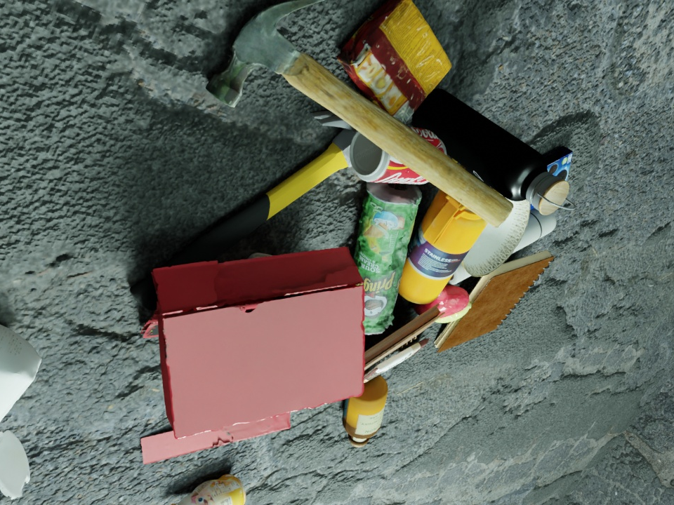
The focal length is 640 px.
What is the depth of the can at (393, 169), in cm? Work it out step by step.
Edge pixels: (343, 153), (446, 153)
Actual size parallel to the image plane: about 11.5 cm
Size in pixels = 446 - 343 = 103 px
Depth = focal length * actual size / size in pixels = 640 * 11.5 / 103 = 71.5 cm
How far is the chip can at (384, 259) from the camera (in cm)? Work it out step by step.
Edge pixels: (395, 185), (365, 335)
Actual size parallel to the image plane: about 20.3 cm
Size in pixels = sqrt((395 - 365)^2 + (335 - 185)^2) = 153 px
Depth = focal length * actual size / size in pixels = 640 * 20.3 / 153 = 84.9 cm
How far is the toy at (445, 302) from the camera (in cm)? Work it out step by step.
Edge pixels: (419, 314), (459, 286)
Actual size parallel to the image plane: about 7.7 cm
Size in pixels = sqrt((459 - 419)^2 + (314 - 286)^2) = 49 px
Depth = focal length * actual size / size in pixels = 640 * 7.7 / 49 = 100.6 cm
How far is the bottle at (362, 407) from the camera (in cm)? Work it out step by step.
Edge pixels: (373, 378), (358, 447)
Actual size parallel to the image plane: about 12.0 cm
Size in pixels = sqrt((373 - 358)^2 + (447 - 378)^2) = 71 px
Depth = focal length * actual size / size in pixels = 640 * 12.0 / 71 = 108.2 cm
